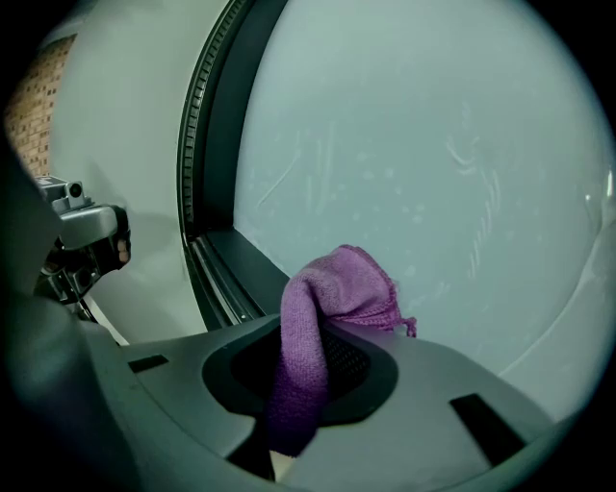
Comparing the purple cloth near (303, 332) and the spot at pixel (330, 133), the smaller distance from the camera belongs to the purple cloth near (303, 332).
A straight line from the spot at pixel (379, 174) to the purple cloth near (303, 332) would be 4 inches long.
The estimated depth of the spot at pixel (311, 170) from the camera is 5 inches.
By my estimate, the spot at pixel (230, 148) is 7 inches from the camera.
Relative to the camera, the spot at pixel (427, 300) sits at a depth of 3 inches.
Along the camera's viewing axis, the spot at pixel (343, 111) is 4 inches out.
From where the picture was taken, the spot at pixel (379, 174) is about 3 inches away.
The spot at pixel (341, 218) has a depth from the camera of 4 inches.
